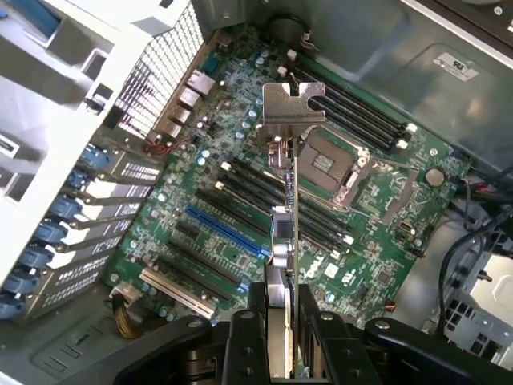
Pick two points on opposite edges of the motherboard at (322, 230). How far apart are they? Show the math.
Real size ≈ 28.7 cm
Opposite edges: (170, 152), (407, 274)
Size in pixels = √((407 − 170)² + (274 − 152)²) = 267 px
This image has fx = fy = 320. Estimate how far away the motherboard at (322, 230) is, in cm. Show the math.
Depth = focal length × real size / size in pixels = 320 × 28.7 / 267 = 34.4 cm
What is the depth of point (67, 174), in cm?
18.8
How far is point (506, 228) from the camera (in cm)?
31.1
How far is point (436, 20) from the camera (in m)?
0.19
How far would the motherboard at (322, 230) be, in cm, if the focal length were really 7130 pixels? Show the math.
Depth = focal length × real size / size in pixels = 7130 × 28.7 / 267 = 766.4 cm
